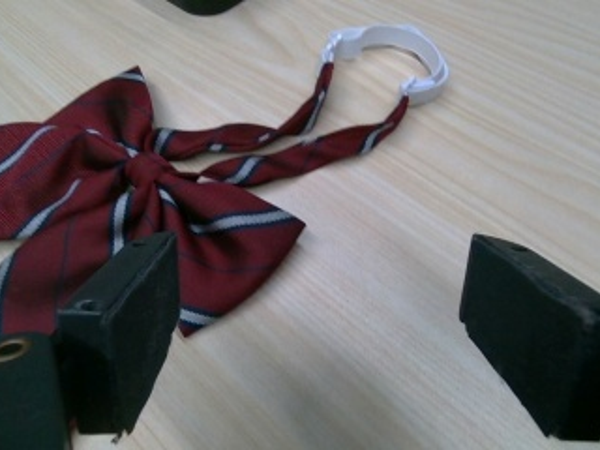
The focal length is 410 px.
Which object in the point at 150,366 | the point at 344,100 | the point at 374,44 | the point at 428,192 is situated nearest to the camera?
the point at 150,366

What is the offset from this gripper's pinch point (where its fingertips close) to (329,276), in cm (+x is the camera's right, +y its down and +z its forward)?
(0.7, 1.3, 4.1)

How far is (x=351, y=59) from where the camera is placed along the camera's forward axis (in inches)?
8.53

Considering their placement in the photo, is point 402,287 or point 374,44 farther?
point 374,44

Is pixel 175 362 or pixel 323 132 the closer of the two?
pixel 175 362

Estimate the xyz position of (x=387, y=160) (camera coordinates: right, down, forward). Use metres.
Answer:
(0.039, -0.029, 0.183)

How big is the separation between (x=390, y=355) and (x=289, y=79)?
5.49 inches

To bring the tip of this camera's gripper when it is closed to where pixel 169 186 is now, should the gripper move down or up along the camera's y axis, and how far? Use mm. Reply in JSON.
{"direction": "up", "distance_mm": 22}

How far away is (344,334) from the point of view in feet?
0.47

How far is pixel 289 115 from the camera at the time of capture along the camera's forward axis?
194 mm

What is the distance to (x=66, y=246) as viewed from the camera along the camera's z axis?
0.492 feet

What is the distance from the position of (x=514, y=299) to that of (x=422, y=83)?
5.83 inches

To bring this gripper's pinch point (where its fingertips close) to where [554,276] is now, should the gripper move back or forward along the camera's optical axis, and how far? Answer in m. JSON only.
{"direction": "back", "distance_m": 0.036}

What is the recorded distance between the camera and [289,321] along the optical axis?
146 millimetres

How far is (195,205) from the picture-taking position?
0.16 m

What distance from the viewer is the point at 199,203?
0.16 metres

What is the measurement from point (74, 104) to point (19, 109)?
1.22 inches

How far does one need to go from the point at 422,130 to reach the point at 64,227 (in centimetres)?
16.0

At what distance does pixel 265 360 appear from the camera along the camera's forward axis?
0.14 meters

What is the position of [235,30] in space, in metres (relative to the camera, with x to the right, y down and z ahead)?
(-0.036, -0.107, 0.223)

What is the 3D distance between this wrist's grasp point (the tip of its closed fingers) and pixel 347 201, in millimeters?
63

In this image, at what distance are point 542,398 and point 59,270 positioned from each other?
5.95 inches

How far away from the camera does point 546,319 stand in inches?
2.87

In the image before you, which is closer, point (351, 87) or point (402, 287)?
point (402, 287)

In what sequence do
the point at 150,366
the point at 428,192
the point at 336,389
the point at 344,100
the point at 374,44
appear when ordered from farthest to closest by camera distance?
1. the point at 374,44
2. the point at 344,100
3. the point at 428,192
4. the point at 336,389
5. the point at 150,366

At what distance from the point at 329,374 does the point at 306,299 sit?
2.7 cm

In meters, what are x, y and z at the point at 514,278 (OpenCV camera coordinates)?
(0.042, 0.010, 0.081)
